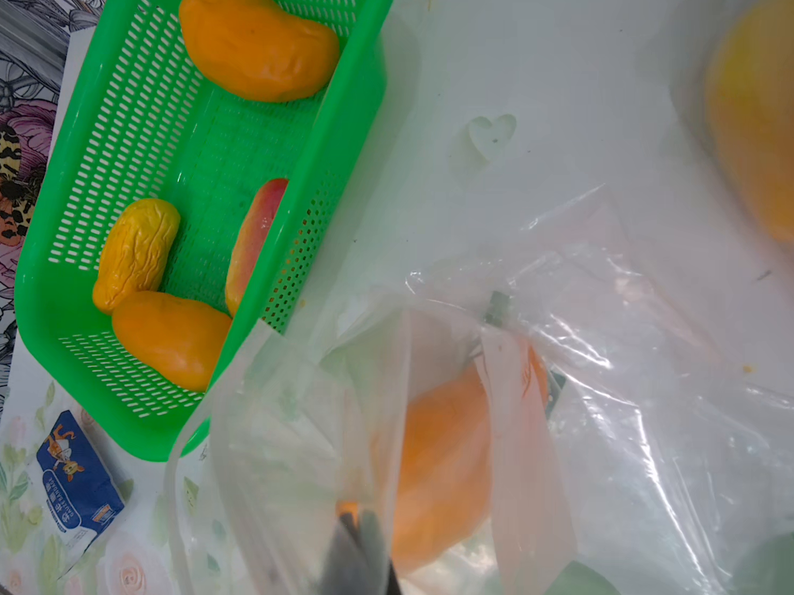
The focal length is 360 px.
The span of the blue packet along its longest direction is 12.5 cm.
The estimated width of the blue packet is 6.4 cm.
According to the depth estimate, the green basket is 36.0 cm from the camera.
